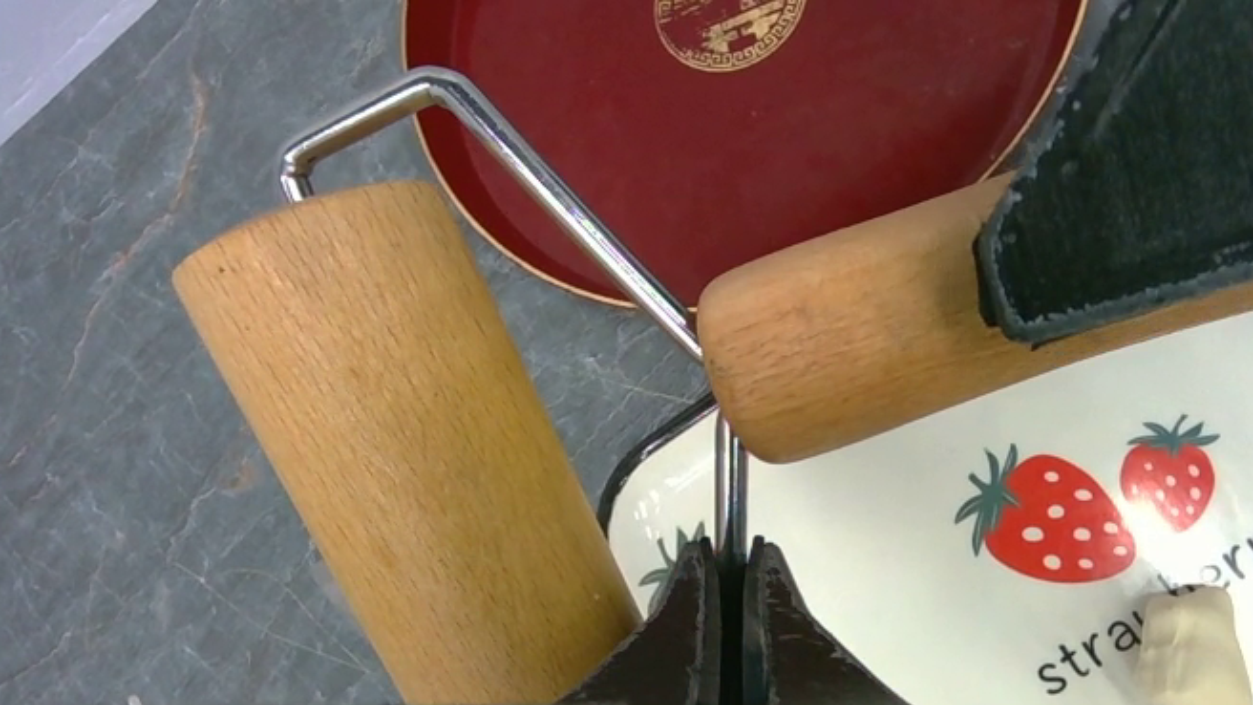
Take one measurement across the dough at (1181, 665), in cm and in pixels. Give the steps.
Actual size ≈ 3.5 cm
Opposite edges: (1136, 674), (1243, 655)
Size in pixels = √((1243 - 1136)² + (674 - 655)²) = 109 px
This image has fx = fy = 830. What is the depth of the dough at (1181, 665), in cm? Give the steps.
Depth = focal length · actual size / size in pixels = 830 · 3.5 / 109 = 26.7 cm
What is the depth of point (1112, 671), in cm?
30.2
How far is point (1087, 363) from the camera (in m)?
0.316
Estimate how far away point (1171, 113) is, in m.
0.073
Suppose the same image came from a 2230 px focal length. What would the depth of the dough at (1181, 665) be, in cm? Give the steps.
Depth = focal length · actual size / size in pixels = 2230 · 3.5 / 109 = 71.6 cm
